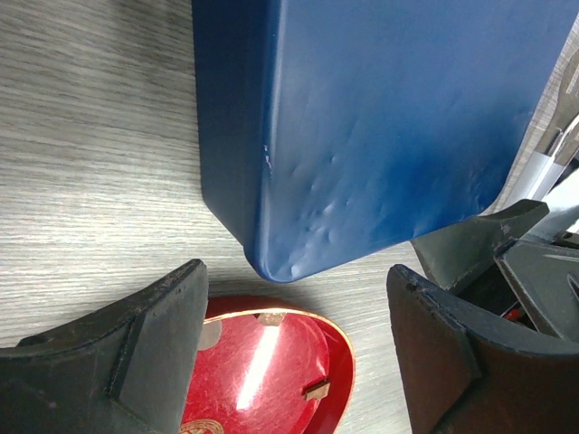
measured depth of the spot at (501, 89): 7.8 inches
the spot at (480, 143) depth from viewpoint: 8.3 inches
nearest to cam (the spot at (136, 403)|the spot at (53, 197)): The spot at (136, 403)
depth at the spot at (272, 412): 13.3 inches
the spot at (57, 34) camera distance: 5.6 inches
3D dist the spot at (57, 34) to the spot at (53, 197): 2.5 inches
